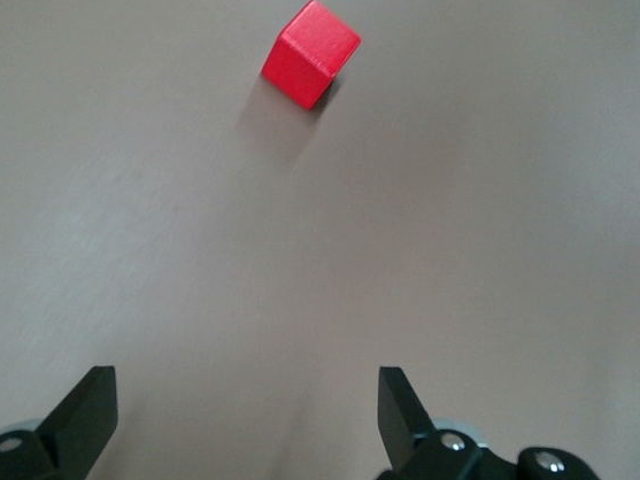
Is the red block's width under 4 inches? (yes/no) Yes.
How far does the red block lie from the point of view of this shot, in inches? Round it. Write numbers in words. Twelve inches.
